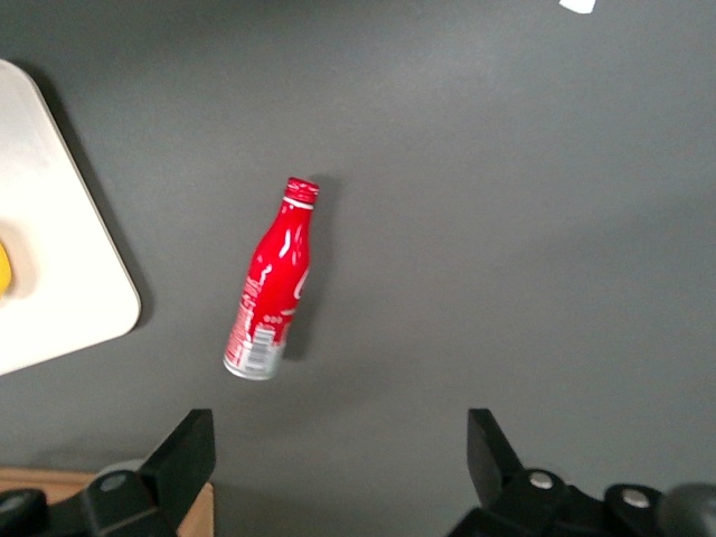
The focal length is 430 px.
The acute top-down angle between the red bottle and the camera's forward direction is 15 deg.
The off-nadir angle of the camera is 13 deg.
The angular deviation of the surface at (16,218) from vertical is 90 deg.
